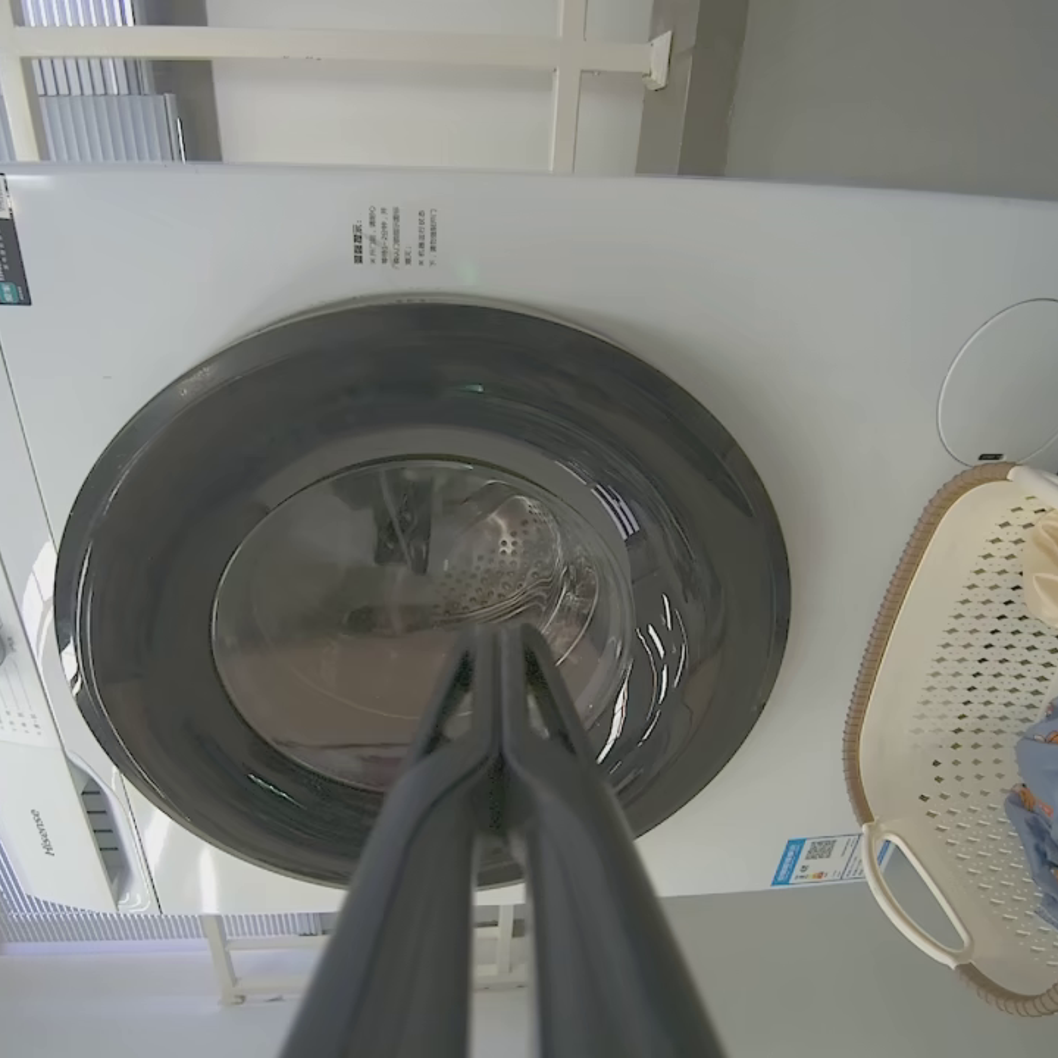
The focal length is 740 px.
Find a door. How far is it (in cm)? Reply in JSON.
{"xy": [155, 589], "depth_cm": 44.0}
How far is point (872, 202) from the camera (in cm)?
37.8
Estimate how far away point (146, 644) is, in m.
0.458
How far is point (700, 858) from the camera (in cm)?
62.1
